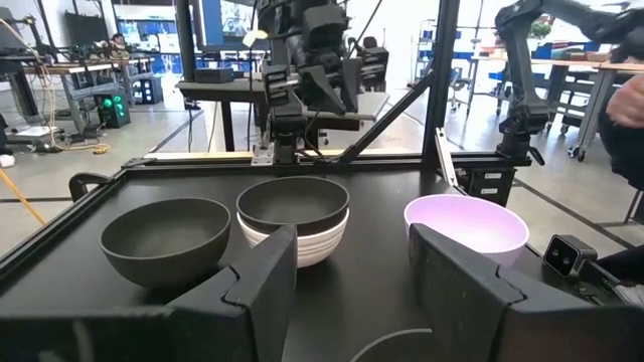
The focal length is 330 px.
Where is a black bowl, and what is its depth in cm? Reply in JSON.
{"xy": [164, 241], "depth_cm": 45.7}
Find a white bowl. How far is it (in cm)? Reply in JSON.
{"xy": [316, 245], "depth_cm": 39.9}
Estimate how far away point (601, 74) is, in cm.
334.9
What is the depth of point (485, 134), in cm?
398.8
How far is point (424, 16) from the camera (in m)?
4.600
